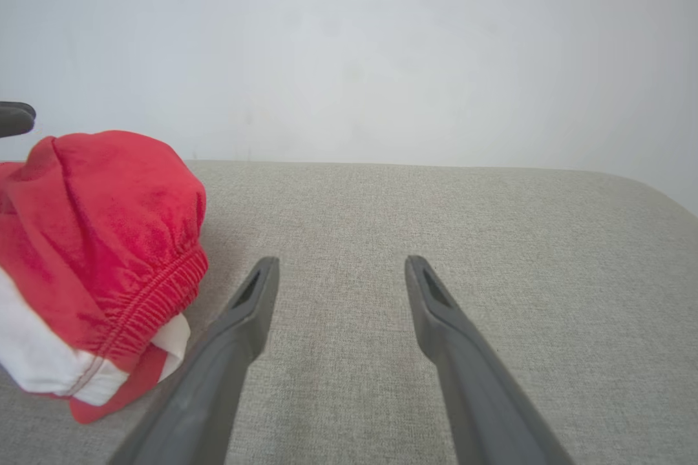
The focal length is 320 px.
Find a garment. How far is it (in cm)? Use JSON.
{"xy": [88, 258], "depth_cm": 13.3}
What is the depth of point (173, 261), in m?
0.153
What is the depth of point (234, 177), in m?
0.347
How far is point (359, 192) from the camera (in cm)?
31.3
